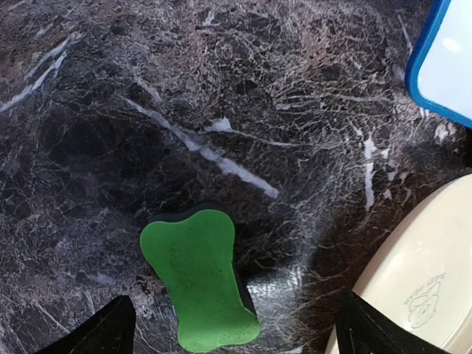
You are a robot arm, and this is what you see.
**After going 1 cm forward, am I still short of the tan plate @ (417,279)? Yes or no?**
Yes

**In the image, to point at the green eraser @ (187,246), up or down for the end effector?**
up

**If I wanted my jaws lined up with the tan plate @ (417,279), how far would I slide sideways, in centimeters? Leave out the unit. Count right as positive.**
12.2

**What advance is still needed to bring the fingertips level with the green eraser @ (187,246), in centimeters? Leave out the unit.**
1.5

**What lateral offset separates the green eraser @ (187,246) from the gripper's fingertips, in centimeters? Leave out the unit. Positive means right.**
-1.9

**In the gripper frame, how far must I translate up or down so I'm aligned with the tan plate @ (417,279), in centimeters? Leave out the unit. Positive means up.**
-2.6

